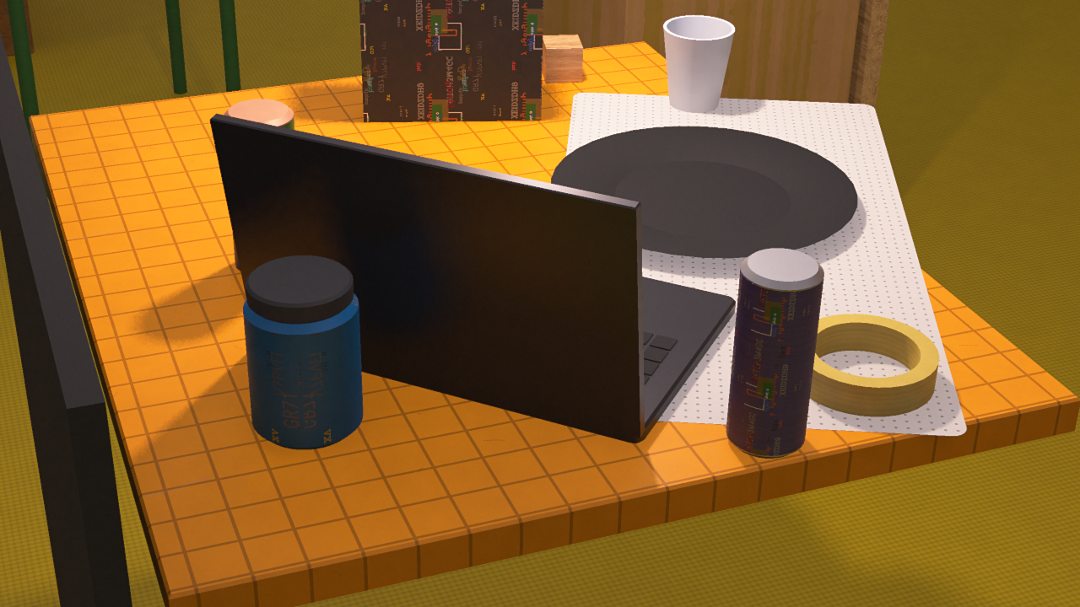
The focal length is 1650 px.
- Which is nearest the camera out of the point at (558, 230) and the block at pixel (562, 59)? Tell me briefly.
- The point at (558, 230), by the look of it.
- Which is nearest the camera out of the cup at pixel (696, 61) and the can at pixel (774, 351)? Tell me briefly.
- The can, by the look of it.
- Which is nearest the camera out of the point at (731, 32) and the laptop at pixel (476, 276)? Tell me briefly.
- The laptop at pixel (476, 276), by the look of it.
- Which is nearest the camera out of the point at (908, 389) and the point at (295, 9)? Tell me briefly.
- The point at (908, 389), by the look of it.
